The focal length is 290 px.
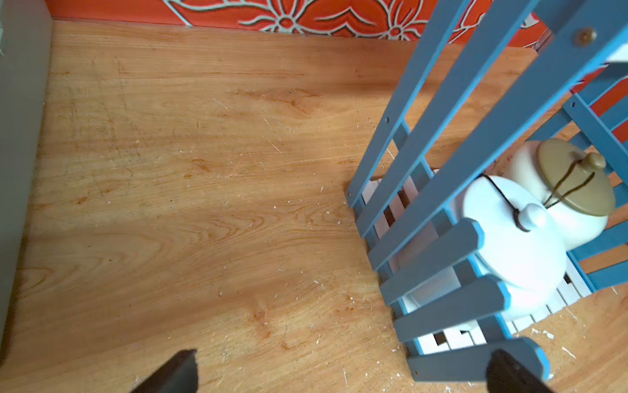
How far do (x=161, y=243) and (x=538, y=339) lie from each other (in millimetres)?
434

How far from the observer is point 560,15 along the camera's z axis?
121 millimetres

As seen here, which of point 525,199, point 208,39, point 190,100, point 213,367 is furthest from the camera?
point 208,39

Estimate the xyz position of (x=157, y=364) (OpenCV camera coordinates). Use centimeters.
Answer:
(-12.9, 13.1, 25.7)

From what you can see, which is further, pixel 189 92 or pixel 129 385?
pixel 189 92

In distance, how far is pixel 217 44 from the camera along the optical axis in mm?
459

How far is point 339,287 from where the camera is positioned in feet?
1.036

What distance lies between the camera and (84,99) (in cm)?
36.8

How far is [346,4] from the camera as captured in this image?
0.519m

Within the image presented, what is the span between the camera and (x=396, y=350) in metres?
0.295

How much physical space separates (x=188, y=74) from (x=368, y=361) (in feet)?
1.328

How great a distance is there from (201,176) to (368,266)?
21.4cm

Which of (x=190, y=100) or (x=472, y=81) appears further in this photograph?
(x=190, y=100)

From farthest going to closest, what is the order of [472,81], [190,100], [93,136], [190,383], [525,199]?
[190,100] > [93,136] > [525,199] > [472,81] > [190,383]

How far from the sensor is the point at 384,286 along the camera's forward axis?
0.304 meters

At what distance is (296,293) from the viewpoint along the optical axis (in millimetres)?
305

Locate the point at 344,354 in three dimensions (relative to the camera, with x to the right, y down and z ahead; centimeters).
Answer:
(3.1, 14.4, 28.5)

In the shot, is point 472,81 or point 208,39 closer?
point 472,81

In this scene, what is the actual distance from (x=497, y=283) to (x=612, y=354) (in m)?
0.338

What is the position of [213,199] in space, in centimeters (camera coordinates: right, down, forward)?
(-11.0, 0.3, 33.9)

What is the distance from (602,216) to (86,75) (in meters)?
0.605

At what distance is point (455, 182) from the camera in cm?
18.4

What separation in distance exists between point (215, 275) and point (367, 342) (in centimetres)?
16.4
